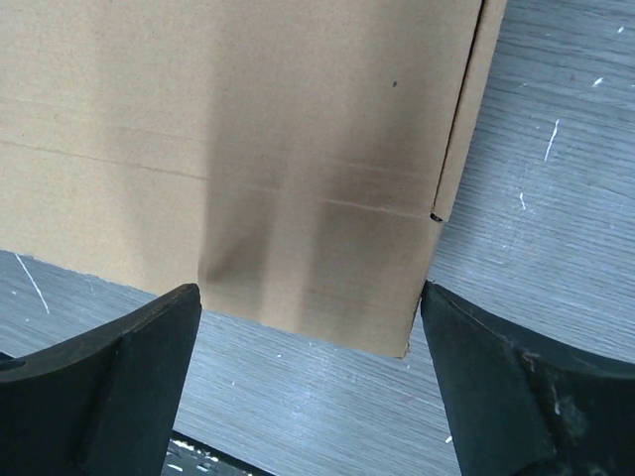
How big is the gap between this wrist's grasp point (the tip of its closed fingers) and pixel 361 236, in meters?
0.04

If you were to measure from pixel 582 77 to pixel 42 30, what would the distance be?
19.7cm

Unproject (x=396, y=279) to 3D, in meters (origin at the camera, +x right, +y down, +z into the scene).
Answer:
(0.028, 0.012, 0.130)

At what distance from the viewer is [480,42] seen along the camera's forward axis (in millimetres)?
103

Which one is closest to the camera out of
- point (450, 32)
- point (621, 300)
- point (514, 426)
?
point (514, 426)

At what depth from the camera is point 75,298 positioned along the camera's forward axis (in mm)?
268

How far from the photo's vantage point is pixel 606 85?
0.15 meters

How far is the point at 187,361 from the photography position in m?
0.14

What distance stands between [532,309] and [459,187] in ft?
0.23

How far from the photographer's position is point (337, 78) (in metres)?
0.11

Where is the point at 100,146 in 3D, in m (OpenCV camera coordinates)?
(-0.076, -0.034, 0.138)

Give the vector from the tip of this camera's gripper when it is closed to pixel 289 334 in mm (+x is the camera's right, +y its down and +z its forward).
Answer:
(-11, 36, 81)

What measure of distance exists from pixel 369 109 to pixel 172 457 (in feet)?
1.01

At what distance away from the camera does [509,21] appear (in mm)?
147

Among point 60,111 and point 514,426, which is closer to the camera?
point 514,426

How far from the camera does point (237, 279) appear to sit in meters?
0.14

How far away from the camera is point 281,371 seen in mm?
242

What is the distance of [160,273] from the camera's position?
151 millimetres

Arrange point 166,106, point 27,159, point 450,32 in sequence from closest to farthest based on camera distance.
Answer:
1. point 450,32
2. point 166,106
3. point 27,159

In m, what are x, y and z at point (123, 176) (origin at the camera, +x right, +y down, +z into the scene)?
(-0.068, -0.024, 0.140)

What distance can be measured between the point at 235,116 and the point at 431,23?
0.06 metres

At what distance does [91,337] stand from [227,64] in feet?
0.28

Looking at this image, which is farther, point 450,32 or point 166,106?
point 166,106

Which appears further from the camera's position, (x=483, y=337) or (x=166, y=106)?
(x=166, y=106)

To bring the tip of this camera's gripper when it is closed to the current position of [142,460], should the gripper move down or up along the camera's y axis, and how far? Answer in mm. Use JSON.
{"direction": "down", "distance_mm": 39}

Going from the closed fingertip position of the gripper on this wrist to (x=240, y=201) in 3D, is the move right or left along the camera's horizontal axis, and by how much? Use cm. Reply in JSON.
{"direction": "left", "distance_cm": 2.2}

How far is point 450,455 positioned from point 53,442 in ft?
0.75
